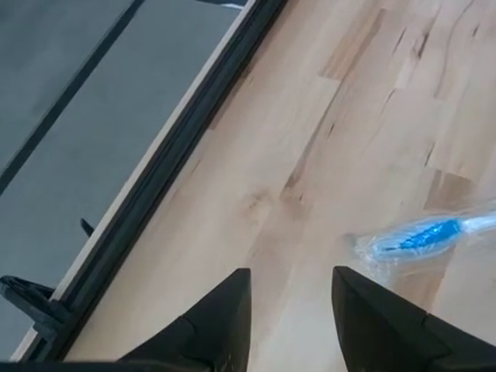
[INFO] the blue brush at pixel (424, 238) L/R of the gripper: Right
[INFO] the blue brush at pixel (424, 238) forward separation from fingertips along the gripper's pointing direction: 0.019 metres
